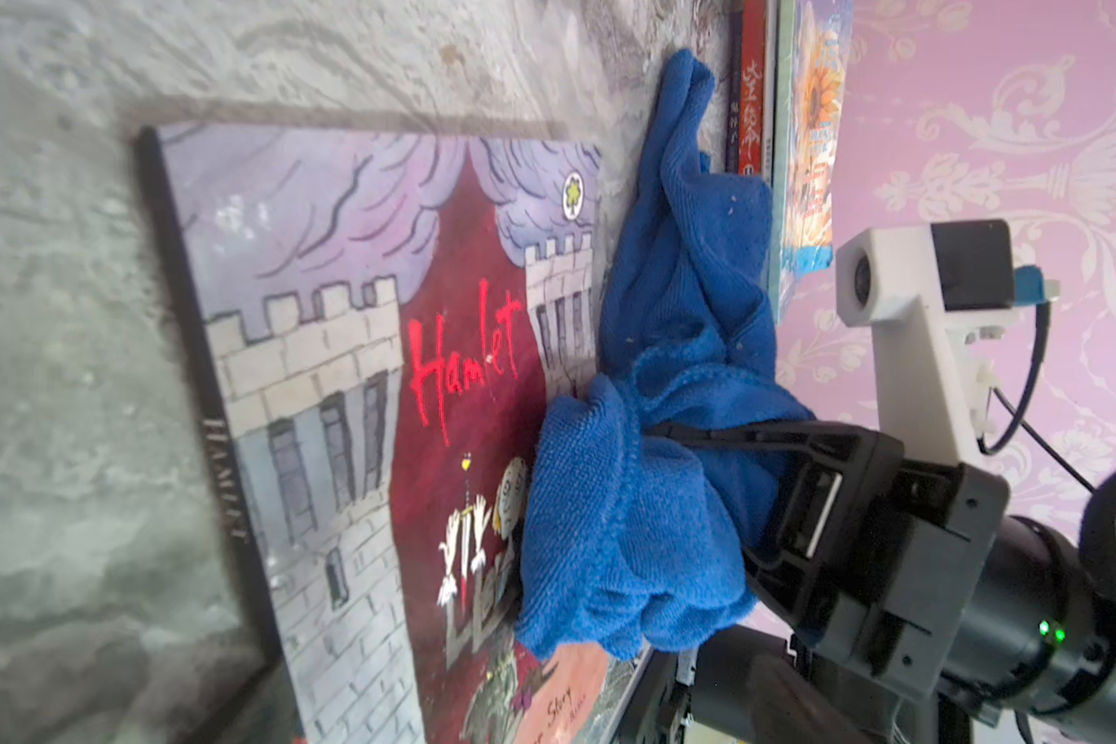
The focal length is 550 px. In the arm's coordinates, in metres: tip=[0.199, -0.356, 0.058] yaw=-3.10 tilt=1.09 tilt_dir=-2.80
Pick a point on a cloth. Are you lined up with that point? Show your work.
Cloth: at (641, 514)
Going straight down, the gripper lands at: (350, 615)
Offset right in the picture ≈ 0.077 m
Offset up in the picture ≈ -0.001 m
Picture right, in the arm's axes = (cos(yaw), sin(yaw)) = (cos(-3.10), sin(-3.10)) = (-0.999, -0.042)
Picture up, in the arm's axes = (-sin(yaw), cos(yaw)) = (0.042, -0.999)
Move = offset right * picture right + offset up * picture up = 0.077 * (-0.999, -0.042) + (-0.001) * (0.042, -0.999) = (-0.077, -0.002) m
Target = tip + move = (0.199, -0.356) + (-0.077, -0.002) = (0.122, -0.358) m
Length of the move = sqrt((-0.077)^2 + (-0.002)^2) = 0.077 m
Lined up (within 0.02 m)? 0.077 >= 0.02, so no
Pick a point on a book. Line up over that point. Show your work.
Book: at (381, 262)
Going straight down, the gripper lands at: (350, 615)
Offset right in the picture ≈ 0.015 m
Offset up in the picture ≈ 0.067 m
Picture right, in the arm's axes = (cos(yaw), sin(yaw)) = (cos(-3.10), sin(-3.10)) = (-0.999, -0.042)
Picture up, in the arm's axes = (-sin(yaw), cos(yaw)) = (0.042, -0.999)
Move = offset right * picture right + offset up * picture up = 0.015 * (-0.999, -0.042) + 0.067 * (0.042, -0.999) = (-0.012, -0.068) m
Target = tip + move = (0.199, -0.356) + (-0.012, -0.068) = (0.187, -0.424) m
Length of the move = sqrt((-0.012)^2 + (-0.068)^2) = 0.069 m
Lined up before the move (within 0.02 m)? 0.069 >= 0.02, so no
